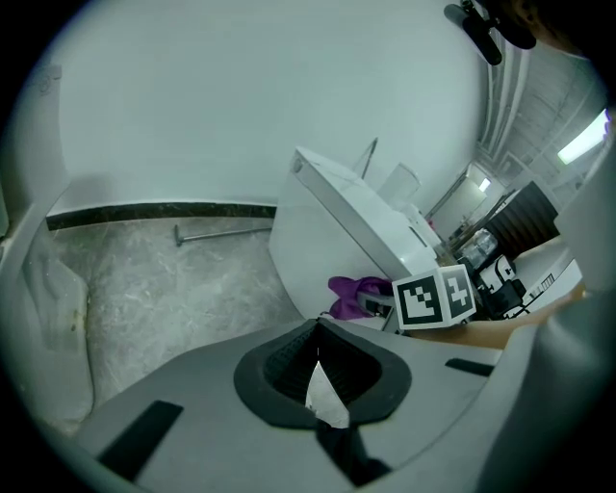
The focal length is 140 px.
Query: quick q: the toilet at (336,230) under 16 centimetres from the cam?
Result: no
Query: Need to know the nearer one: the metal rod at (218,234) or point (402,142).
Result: metal rod at (218,234)
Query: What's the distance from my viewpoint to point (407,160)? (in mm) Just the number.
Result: 1217
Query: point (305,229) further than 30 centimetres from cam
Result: yes
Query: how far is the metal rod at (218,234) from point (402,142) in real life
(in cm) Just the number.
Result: 156.2
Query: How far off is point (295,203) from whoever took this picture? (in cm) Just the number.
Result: 50.9
